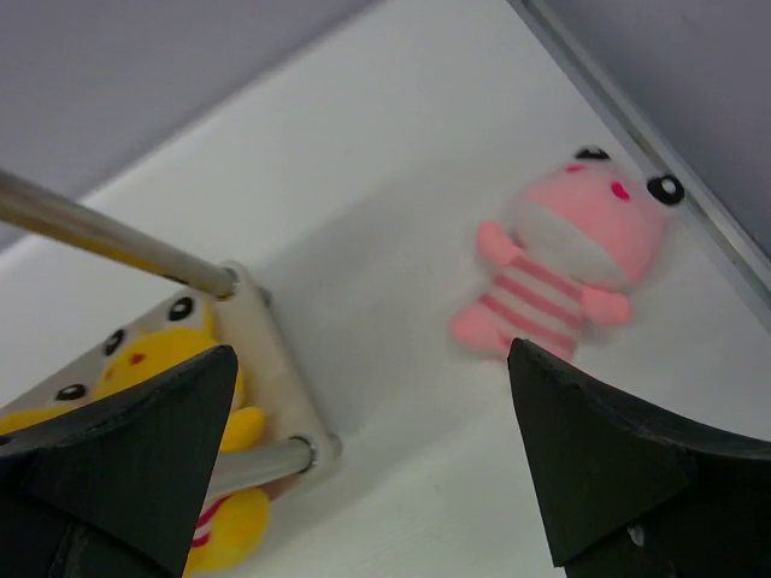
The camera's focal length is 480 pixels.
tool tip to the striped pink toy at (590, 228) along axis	7 in.
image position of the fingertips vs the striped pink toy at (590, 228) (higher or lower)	Lower.
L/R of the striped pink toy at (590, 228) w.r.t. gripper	Right.
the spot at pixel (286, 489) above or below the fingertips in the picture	Below.
